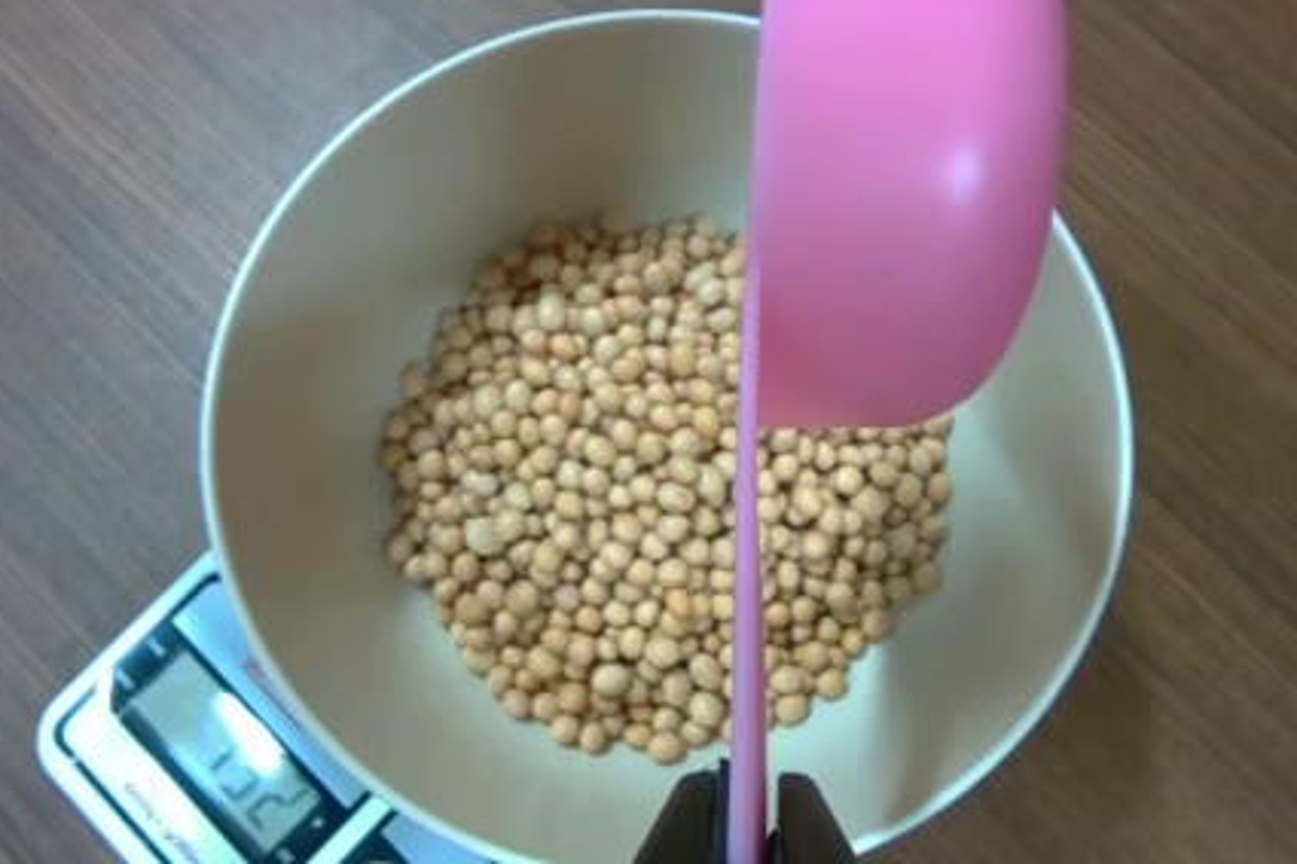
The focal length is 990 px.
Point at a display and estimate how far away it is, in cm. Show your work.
Location: (227, 752)
Endpoints: (156, 674), (293, 826)
Apparent span = √((293 − 156)² + (826 − 674)²) = 205 px
Physical span ≈ 5.0 cm
Distance = focal length × physical span ÷ apparent span = 990 × 5.0 ÷ 205 = 24.1 cm
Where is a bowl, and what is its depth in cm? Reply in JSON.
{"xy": [587, 114], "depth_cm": 21.7}
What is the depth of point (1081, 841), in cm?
26.2
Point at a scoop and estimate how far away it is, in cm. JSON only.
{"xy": [914, 16], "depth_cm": 10.5}
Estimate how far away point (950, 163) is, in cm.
10.4
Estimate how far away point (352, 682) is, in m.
0.179
